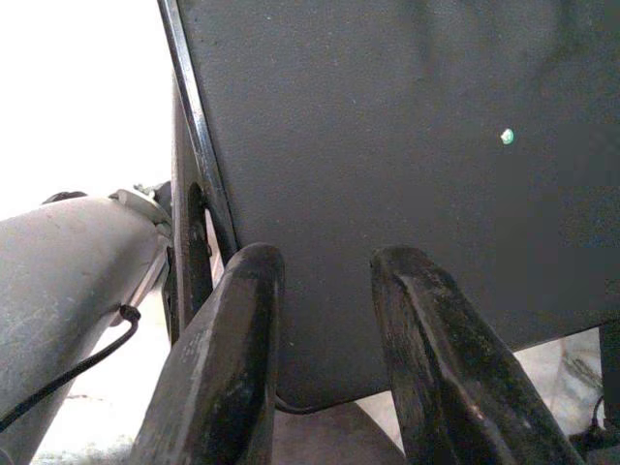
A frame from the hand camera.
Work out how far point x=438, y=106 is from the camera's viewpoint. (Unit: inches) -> 10.1 in
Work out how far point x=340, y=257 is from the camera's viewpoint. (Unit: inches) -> 10.4 in
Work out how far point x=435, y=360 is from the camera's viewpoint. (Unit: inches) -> 2.4 in
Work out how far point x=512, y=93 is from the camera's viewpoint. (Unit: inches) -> 10.5 in
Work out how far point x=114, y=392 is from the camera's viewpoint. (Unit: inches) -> 27.4 in
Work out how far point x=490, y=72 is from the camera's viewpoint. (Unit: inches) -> 10.2 in
